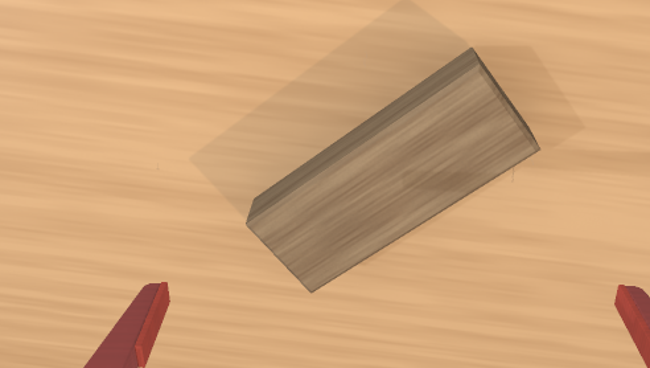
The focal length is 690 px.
[INFO] the block at 393,172 to pixel 132,293 straight line: 11.1cm
[INFO] the block at 393,172 camera distance: 20.3cm
[INFO] pixel 369,244 camera depth: 21.5cm
[INFO] which nearer pixel 132,293 vs pixel 241,123: Pixel 241,123
[INFO] farther target (pixel 288,3, pixel 13,339): Pixel 13,339
[INFO] pixel 66,253 z-depth: 24.8cm
[INFO] measured depth of pixel 143,209: 23.7cm
